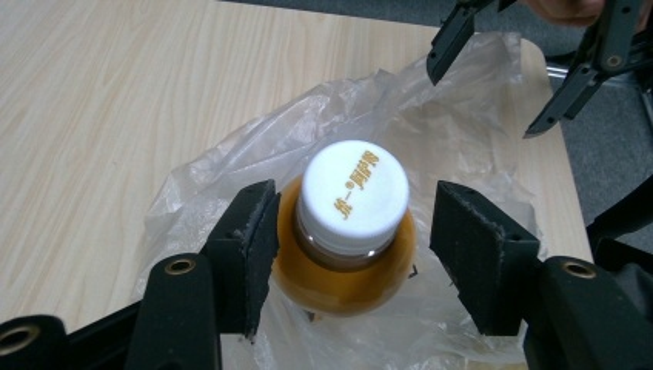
**Question:** Compared with 58 mm, is the white cap at x=351, y=204 narrower? Yes or no?
**Answer:** yes

**Question:** Which 3D move takes the white cap at x=351, y=204 to the bottle at x=344, y=262, stated as camera left/right, up/down and forward/back distances? (in millimeters) No need to be exact.
**Answer:** 1 mm to the left, then 15 mm down, then 12 mm forward

